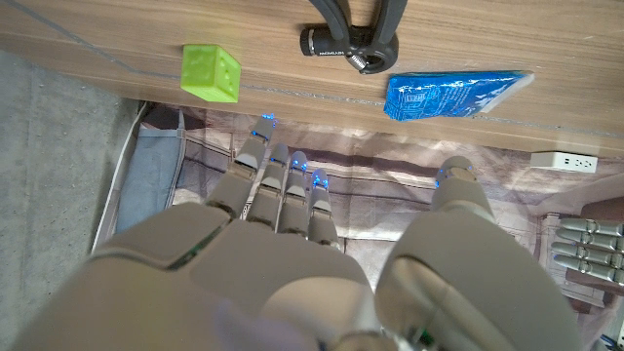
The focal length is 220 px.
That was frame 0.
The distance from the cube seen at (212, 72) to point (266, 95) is 7.1 in.
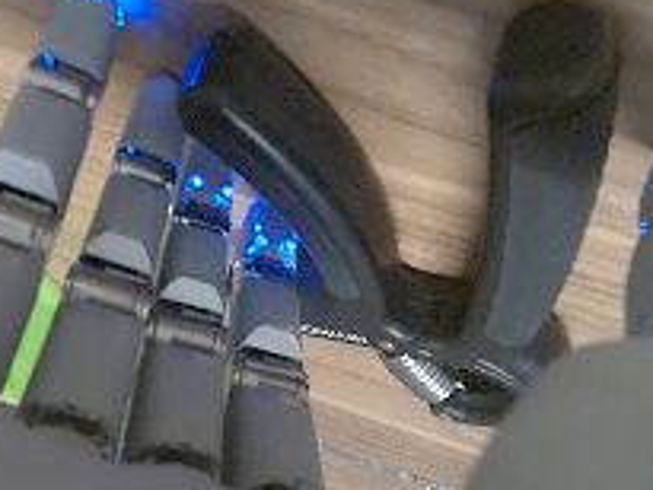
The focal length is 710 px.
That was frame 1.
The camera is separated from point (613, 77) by 4.6 in.
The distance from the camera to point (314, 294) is 7.6 in.
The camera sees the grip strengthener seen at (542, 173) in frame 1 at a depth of 5.0 in.
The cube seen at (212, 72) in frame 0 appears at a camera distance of 11.2 in.
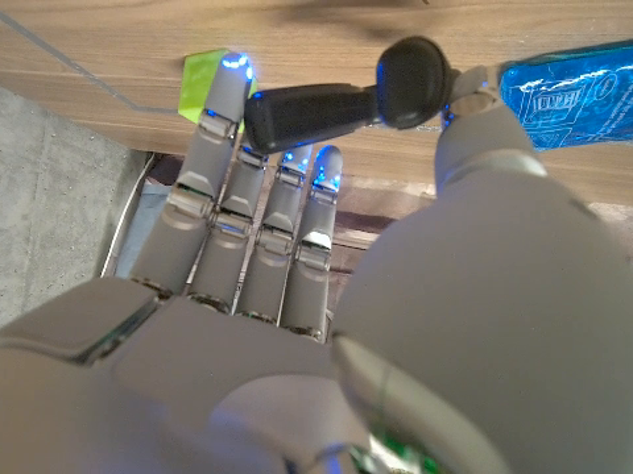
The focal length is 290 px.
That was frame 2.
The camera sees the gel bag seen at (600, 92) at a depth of 9.6 in.
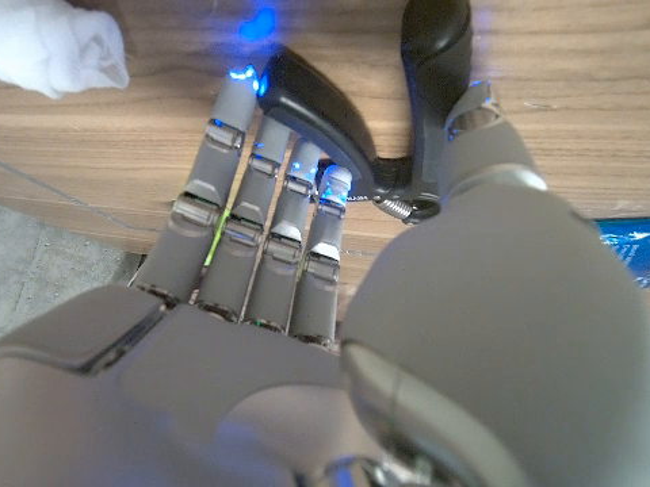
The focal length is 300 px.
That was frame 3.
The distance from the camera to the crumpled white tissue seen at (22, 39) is 3.7 in.
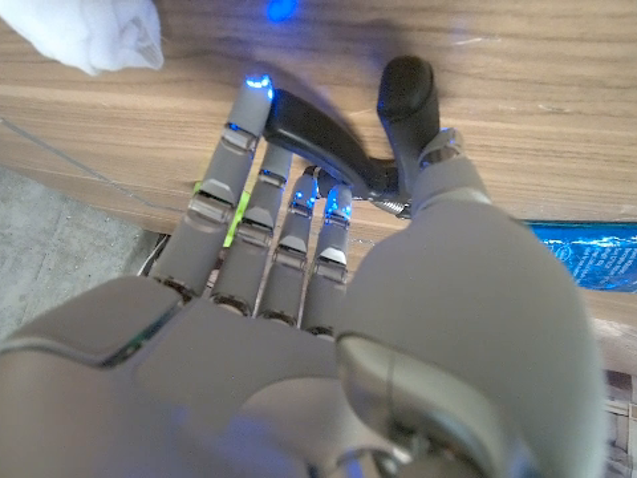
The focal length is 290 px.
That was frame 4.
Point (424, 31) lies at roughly 4.5 in from the camera.
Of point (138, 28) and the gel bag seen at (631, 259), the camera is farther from the gel bag seen at (631, 259).
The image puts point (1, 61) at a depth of 7.3 in.
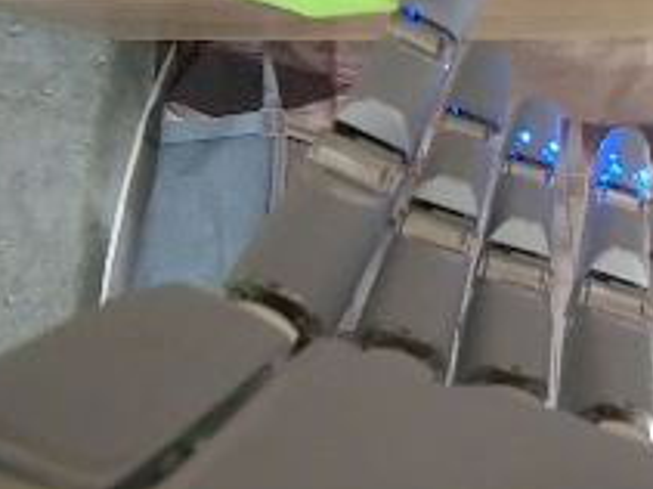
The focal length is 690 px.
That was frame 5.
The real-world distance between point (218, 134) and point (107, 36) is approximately 6.3 in.
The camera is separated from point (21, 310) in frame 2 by 19.6 in.
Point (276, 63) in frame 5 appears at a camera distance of 31.1 in.
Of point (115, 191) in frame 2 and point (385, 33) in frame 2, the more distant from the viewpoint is point (115, 191) in frame 2.
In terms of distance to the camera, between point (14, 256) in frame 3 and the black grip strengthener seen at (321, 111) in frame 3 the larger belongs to point (14, 256) in frame 3.
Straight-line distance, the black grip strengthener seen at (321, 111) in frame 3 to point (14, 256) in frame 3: 26.0 in.
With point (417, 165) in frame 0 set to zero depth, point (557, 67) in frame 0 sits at -17.7 in.
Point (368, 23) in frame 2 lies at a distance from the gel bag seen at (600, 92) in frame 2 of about 6.9 in.
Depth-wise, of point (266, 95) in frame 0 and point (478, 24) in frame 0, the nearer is point (478, 24) in frame 0.
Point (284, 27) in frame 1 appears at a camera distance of 5.8 in.
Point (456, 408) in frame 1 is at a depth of 9.1 in.
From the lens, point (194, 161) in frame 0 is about 26.9 in away.
